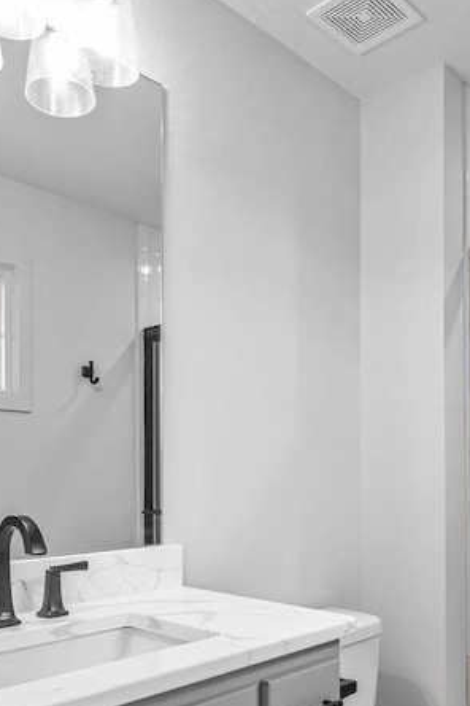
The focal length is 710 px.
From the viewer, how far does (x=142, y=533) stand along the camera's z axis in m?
1.67

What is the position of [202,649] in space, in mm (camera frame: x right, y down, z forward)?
(-50, 454, 1040)

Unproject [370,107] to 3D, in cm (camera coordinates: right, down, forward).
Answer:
(46, -79, 246)

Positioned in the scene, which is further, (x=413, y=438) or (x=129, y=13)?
(x=413, y=438)

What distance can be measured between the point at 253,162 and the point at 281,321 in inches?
17.2

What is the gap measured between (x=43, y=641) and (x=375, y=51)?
1.88 m

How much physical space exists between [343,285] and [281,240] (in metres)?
0.31

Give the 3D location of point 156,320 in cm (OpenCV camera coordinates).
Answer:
(-18, -7, 178)

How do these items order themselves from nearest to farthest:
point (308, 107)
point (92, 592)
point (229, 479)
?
point (92, 592), point (229, 479), point (308, 107)

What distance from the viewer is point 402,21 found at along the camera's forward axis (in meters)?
2.10

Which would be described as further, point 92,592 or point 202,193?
point 202,193

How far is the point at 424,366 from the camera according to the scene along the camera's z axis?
217 cm

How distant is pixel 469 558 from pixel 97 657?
130 cm

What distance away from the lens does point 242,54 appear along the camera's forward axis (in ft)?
6.91

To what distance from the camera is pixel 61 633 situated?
1.26 m

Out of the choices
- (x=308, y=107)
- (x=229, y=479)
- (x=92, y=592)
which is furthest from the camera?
(x=308, y=107)

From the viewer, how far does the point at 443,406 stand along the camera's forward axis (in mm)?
2106

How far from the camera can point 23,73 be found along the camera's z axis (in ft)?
5.34

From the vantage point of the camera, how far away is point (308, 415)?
2120 mm

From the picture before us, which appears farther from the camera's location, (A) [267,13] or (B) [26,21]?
(A) [267,13]

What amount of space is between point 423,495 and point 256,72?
131 centimetres

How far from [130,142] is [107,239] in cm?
25

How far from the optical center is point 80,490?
1.58 meters
